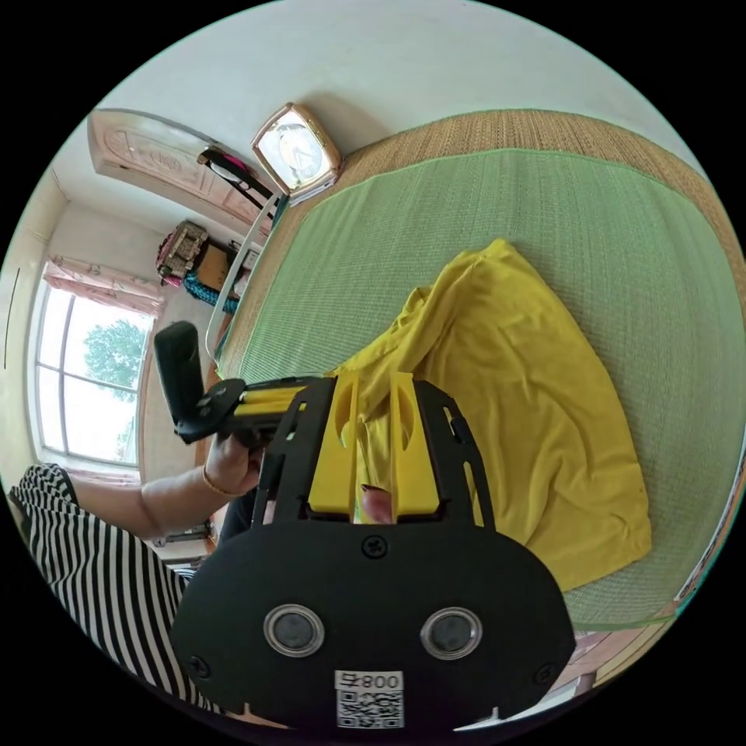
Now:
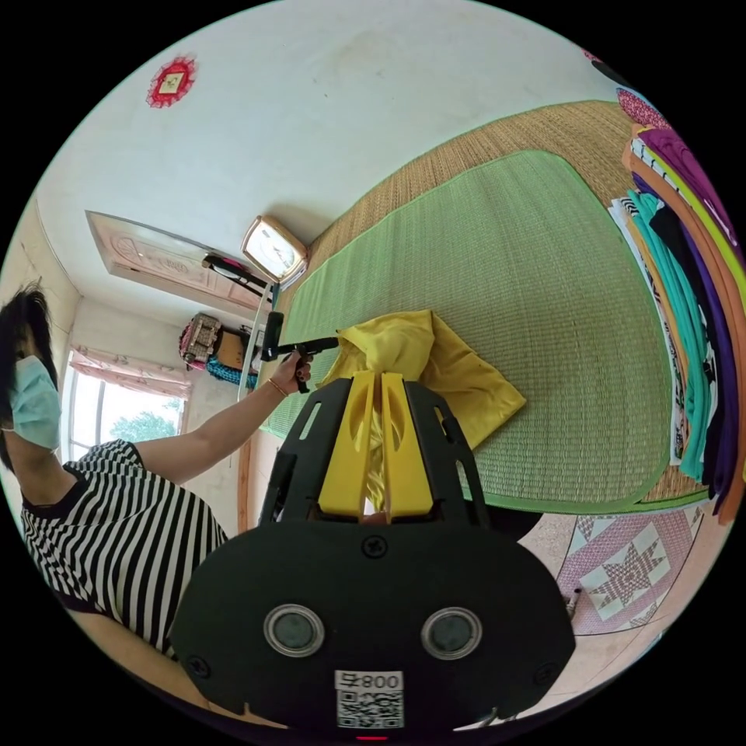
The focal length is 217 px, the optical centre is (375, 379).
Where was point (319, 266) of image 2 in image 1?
[357, 183]
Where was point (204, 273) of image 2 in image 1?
[200, 172]
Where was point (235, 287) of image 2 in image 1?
[233, 193]
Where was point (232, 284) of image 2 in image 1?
[230, 190]
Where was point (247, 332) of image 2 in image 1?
[235, 250]
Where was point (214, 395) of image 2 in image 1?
[188, 315]
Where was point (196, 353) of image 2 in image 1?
[172, 267]
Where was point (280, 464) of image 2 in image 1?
on the gripper
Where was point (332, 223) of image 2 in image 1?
[390, 135]
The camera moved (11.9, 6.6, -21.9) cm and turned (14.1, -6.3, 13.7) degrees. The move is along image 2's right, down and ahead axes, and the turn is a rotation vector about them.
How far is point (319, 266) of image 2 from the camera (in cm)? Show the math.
Same point in image 1: (357, 183)
Lens distortion: too large to triangulate
Depth ~ 77.2 cm
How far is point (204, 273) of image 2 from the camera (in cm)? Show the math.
Same point in image 1: (200, 172)
Lens distortion: too large to triangulate
Depth ~ 118.8 cm
